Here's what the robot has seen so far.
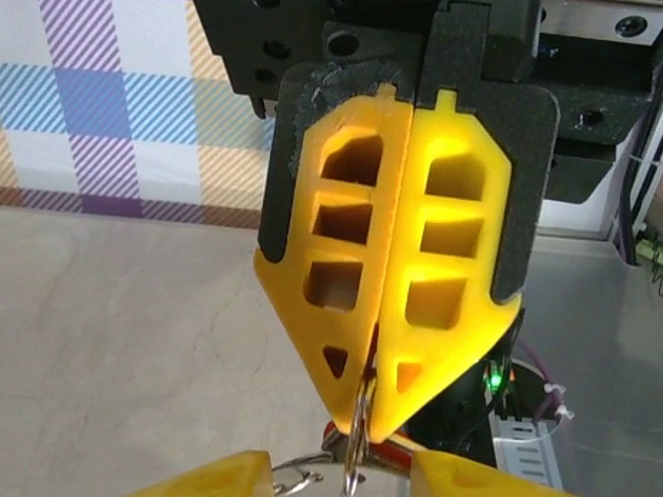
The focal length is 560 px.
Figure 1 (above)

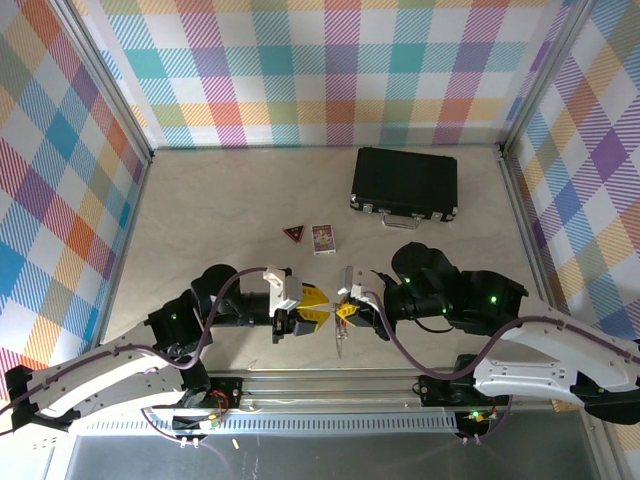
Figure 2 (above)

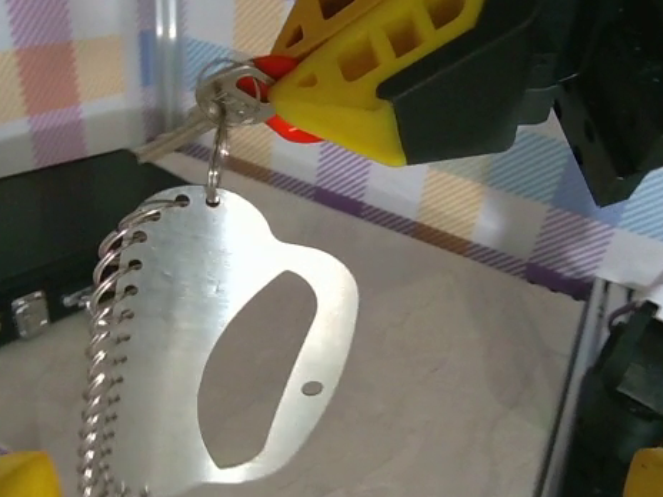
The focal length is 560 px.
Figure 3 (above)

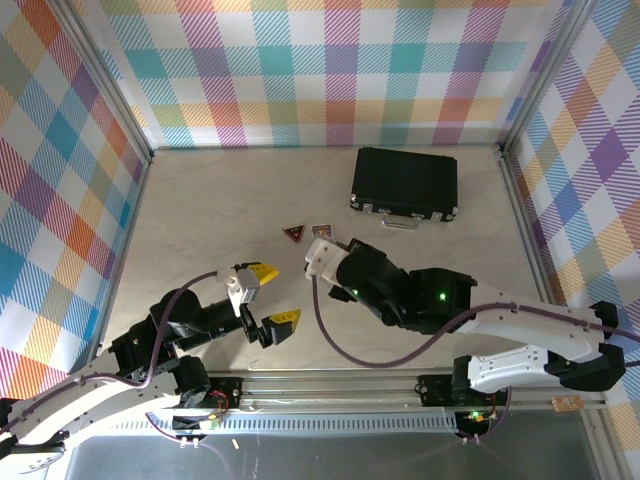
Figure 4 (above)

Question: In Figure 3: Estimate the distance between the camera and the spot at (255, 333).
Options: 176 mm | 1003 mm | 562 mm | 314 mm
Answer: 562 mm

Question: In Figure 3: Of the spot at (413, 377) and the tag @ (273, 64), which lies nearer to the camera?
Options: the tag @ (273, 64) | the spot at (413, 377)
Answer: the tag @ (273, 64)

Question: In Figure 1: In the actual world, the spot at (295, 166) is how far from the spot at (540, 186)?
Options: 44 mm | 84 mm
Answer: 44 mm

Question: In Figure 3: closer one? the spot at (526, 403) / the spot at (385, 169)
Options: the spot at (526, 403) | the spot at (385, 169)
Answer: the spot at (526, 403)

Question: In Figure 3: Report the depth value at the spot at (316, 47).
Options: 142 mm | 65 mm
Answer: 142 mm

